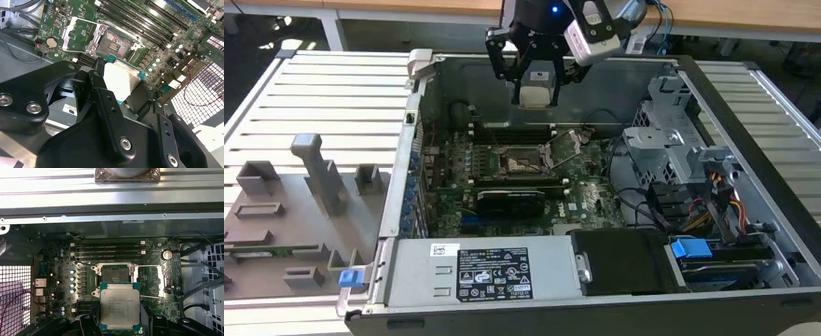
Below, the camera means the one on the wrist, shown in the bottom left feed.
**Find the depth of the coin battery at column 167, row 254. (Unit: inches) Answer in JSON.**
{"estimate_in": 11.7}

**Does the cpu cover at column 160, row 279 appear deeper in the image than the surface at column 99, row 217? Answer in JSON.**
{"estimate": true}

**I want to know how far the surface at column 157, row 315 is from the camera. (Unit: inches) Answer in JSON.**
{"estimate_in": 4.5}

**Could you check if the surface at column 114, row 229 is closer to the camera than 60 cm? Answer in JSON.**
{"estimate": true}

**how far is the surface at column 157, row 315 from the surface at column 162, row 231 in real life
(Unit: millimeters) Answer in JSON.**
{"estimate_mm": 185}

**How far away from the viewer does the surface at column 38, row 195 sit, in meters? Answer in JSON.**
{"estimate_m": 0.336}

